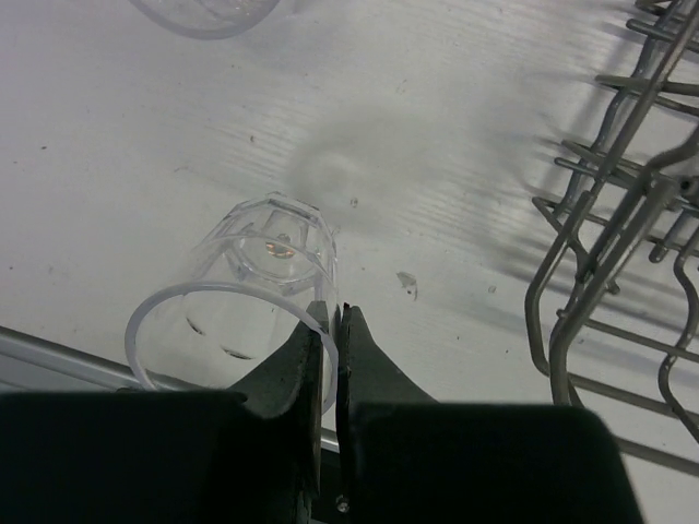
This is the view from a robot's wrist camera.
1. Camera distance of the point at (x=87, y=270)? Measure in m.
Approx. 0.27 m.
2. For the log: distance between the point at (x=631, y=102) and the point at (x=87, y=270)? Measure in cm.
Approx. 31 cm.
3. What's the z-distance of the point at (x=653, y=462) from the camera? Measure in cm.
Approx. 3 cm.
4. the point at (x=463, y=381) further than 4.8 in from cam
Yes.
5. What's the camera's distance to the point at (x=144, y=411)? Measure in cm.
Approx. 4 cm.
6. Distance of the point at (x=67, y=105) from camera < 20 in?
Yes.
